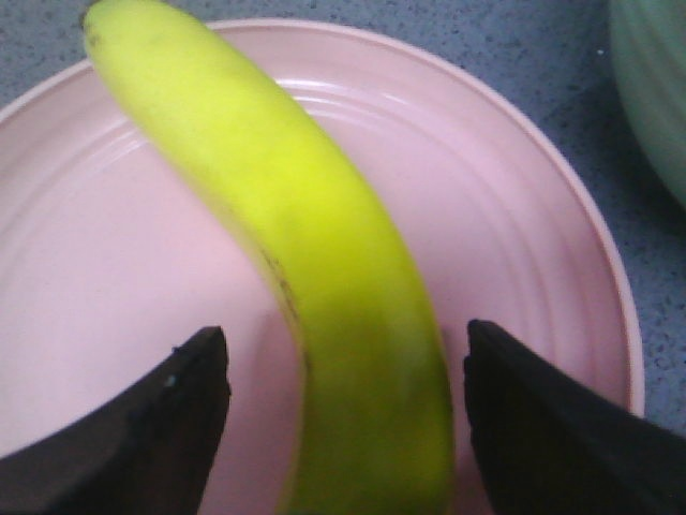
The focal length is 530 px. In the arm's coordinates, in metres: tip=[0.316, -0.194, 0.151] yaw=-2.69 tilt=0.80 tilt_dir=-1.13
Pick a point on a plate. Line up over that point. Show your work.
Plate: at (118, 265)
Going straight down, the gripper lands at: (341, 386)
Offset right in the image ≈ -0.068 m
Offset up in the image ≈ 0.041 m
Image right, in the arm's axes = (cos(yaw), sin(yaw)) = (cos(-2.69), sin(-2.69)) = (-0.900, -0.436)
Image up, in the arm's axes = (-sin(yaw), cos(yaw)) = (0.436, -0.900)
Move = offset right * image right + offset up * image up = -0.068 * (-0.900, -0.436) + 0.041 * (0.436, -0.900) = (0.079, -0.007) m
Goal = tip + move = (0.316, -0.194) + (0.079, -0.007) = (0.395, -0.201) m
Length of the move = sqrt(0.079^2 + (-0.007)^2) = 0.079 m
Lined up to begin with (within 0.02 m)? 0.079 >= 0.02, so no
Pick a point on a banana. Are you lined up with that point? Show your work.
Banana: at (274, 179)
Going straight down, the gripper lands at: (341, 386)
Offset right in the image ≈ -0.018 m
Offset up in the image ≈ 0.044 m
Image right, in the arm's axes = (cos(yaw), sin(yaw)) = (cos(-2.69), sin(-2.69)) = (-0.900, -0.436)
Image up, in the arm's axes = (-sin(yaw), cos(yaw)) = (0.436, -0.900)
Move = offset right * image right + offset up * image up = -0.018 * (-0.900, -0.436) + 0.044 * (0.436, -0.900) = (0.035, -0.032) m
Goal = tip + move = (0.316, -0.194) + (0.035, -0.032) = (0.351, -0.226) m
Length of the move = sqrt(0.035^2 + (-0.032)^2) = 0.047 m
Lined up (within 0.02 m)? 0.047 >= 0.02, so no
